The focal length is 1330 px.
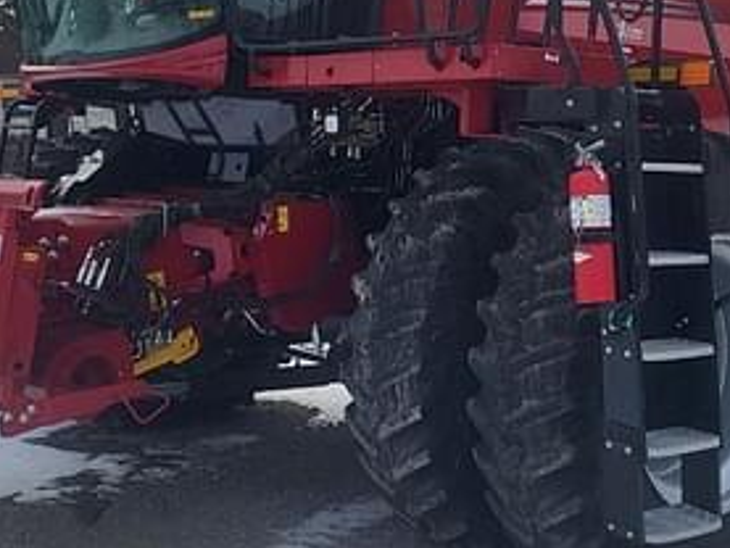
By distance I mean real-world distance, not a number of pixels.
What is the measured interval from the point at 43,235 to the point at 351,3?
1.42m

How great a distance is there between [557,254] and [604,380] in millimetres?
406

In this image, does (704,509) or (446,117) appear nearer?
(704,509)

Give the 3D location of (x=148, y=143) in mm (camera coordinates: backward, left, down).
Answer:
(-5911, 959, -582)

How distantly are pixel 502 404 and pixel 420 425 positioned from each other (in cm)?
30

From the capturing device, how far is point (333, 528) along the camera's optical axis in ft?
16.3

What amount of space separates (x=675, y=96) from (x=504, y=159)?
1.96ft

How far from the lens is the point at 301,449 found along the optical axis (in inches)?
243

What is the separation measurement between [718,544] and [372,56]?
196 centimetres

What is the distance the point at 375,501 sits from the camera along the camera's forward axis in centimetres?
530

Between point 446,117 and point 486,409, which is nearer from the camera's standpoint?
point 486,409

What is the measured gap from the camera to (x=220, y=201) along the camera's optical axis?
4.89 metres

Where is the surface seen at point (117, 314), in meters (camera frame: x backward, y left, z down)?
(-4.61, 0.85, 0.14)

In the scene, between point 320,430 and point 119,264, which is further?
point 320,430

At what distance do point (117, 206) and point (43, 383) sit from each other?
0.91 meters

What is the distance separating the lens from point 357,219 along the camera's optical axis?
201 inches

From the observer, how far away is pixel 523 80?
439cm

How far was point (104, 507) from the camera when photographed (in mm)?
5232

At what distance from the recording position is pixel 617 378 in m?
3.85

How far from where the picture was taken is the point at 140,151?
5.89 metres

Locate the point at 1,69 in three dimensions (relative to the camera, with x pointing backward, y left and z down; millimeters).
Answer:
(-43775, 11966, -6739)

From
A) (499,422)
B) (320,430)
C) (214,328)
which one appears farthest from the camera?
(320,430)

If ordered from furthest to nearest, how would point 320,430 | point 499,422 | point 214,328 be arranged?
point 320,430 → point 214,328 → point 499,422
